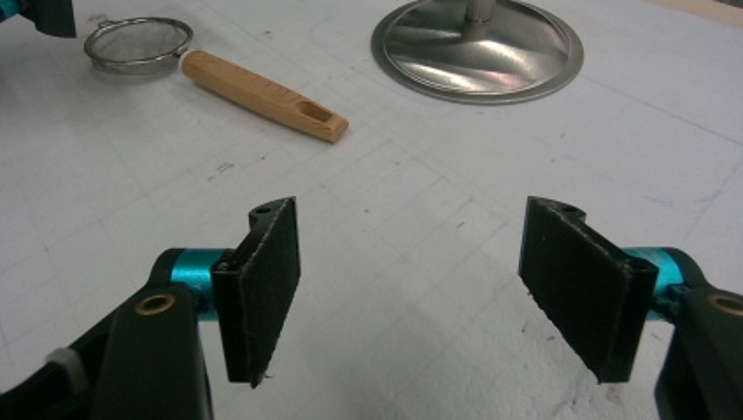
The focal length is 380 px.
will need to grip the wooden handle, how wide is it
Answer in a sentence. Answer: The real-world width of the wooden handle is close to 2.0 cm.
What's the depth of the wooden handle in this frame? Answer in a sentence. Answer: The wooden handle has a depth from the camera of 22.4 cm.
